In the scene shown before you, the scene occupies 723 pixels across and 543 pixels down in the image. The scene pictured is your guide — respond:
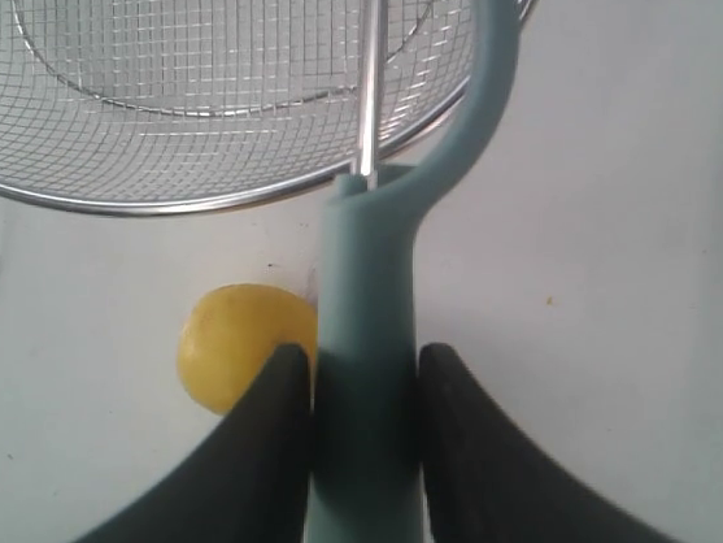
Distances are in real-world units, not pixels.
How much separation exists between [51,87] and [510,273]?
0.792ft

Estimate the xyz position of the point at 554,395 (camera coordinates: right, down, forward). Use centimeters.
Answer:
(8.0, 5.1, 26.9)

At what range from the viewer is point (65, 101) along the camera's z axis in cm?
31.7

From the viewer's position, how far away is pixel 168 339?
0.32 m

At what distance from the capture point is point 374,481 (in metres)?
0.10

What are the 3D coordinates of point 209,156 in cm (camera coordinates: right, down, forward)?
(-7.1, -5.4, 29.7)

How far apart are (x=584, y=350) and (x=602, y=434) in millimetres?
35

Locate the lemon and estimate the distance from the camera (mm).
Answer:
(244, 342), 254 mm

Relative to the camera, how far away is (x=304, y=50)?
281mm

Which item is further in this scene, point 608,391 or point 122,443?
point 122,443

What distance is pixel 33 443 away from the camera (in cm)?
34.4

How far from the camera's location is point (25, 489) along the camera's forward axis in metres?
0.35

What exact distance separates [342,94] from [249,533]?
0.766 feet

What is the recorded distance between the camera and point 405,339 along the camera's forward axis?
11.0 cm

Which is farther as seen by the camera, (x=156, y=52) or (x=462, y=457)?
(x=156, y=52)

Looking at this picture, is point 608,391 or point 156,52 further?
point 156,52

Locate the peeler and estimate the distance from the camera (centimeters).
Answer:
[365,268], 11.0 centimeters

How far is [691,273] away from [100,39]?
11.21 inches

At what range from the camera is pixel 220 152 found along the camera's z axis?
0.968ft
